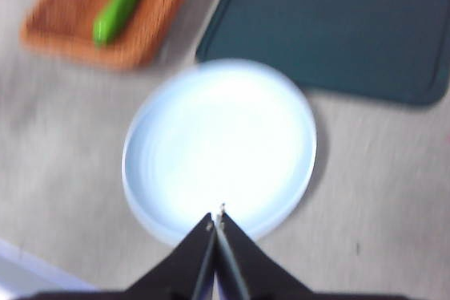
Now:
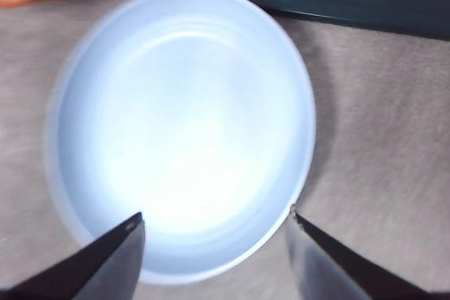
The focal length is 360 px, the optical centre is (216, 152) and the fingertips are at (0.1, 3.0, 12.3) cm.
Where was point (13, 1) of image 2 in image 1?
[120, 60]
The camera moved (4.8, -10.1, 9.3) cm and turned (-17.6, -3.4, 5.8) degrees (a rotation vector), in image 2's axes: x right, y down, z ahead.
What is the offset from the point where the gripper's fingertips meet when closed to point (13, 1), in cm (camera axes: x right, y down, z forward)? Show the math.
Same point in image 1: (120, 60)
Lens distortion: small
Corrected for the turn = (120, 60) rotated by (17.6, 3.4, -5.8) degrees = (116, -58)
Disparity in x = 116 - 13 = 103 px
Pixels from centre = 116 - 216 = -100 px
Depth = (focal length * move right - pixels from centre * move ahead) / disparity = (360 * 4.8 - (-100) * 9.3) / 103 = (1728 - (-930)) / 103 = 2658 / 103 = 25.8 cm
Right of the camera = (x - centre x) * depth / focal length = (13 - 216) * 25.8 / 360 = -14.5 cm
Down from the camera = (y - centre y) * depth / focal length = (1 - 152) * 25.8 / 360 = -10.8 cm
Offset = (right, down, depth) - fingertips = (-14.5, -10.8, 25.8) - (0.1, 3.0, 12.3) = (-14.6, -13.8, 13.5) cm
Would closing now pinch that exact spot? no
